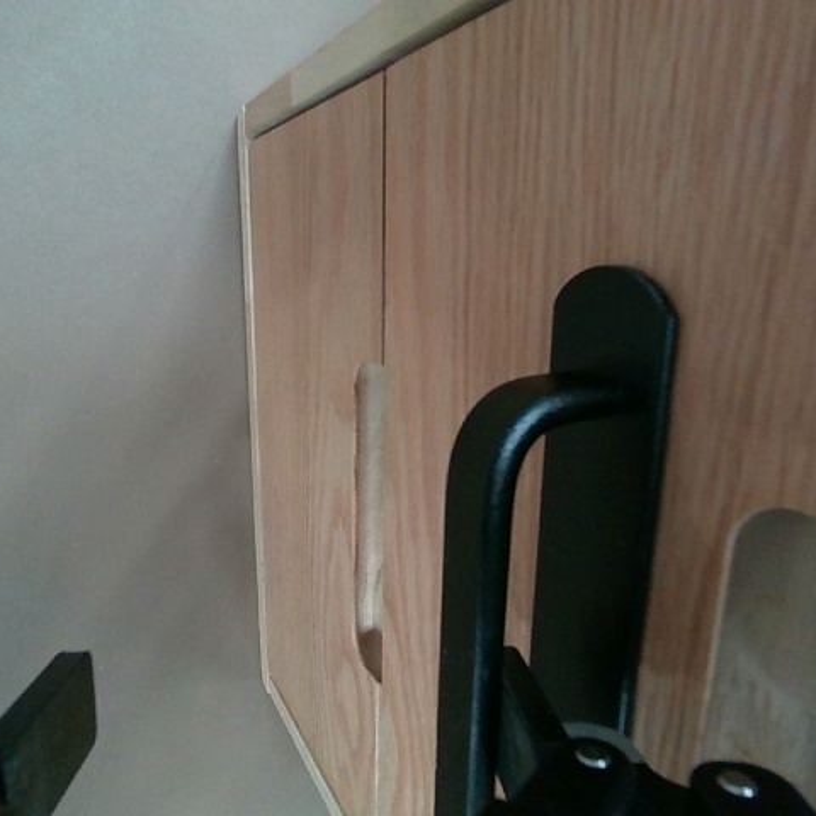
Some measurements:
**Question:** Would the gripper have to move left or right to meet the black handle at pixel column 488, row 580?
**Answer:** That's right.

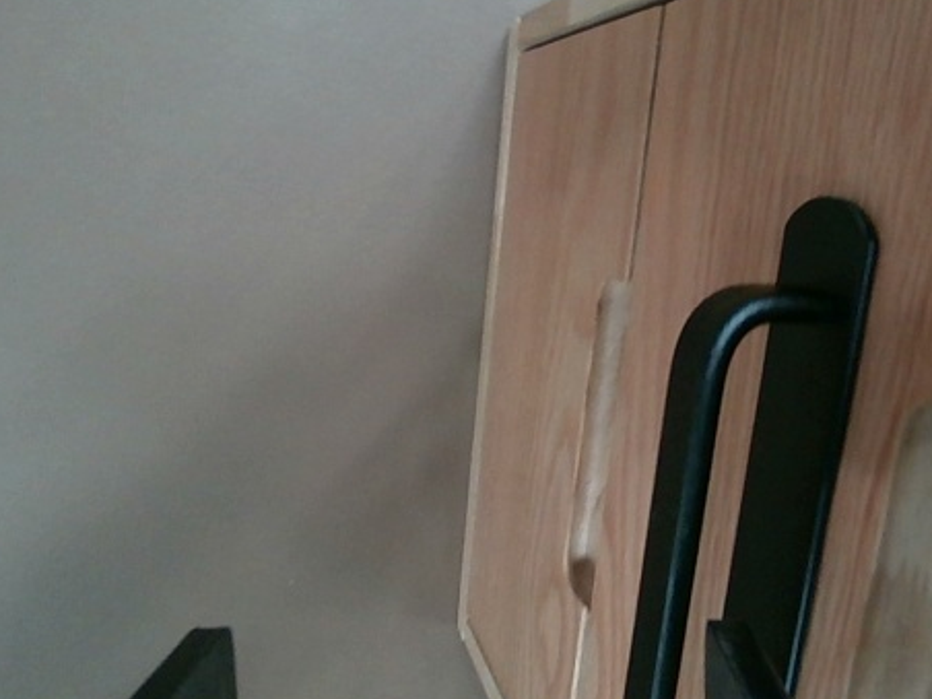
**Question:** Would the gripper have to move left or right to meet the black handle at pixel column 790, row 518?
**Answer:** That's right.

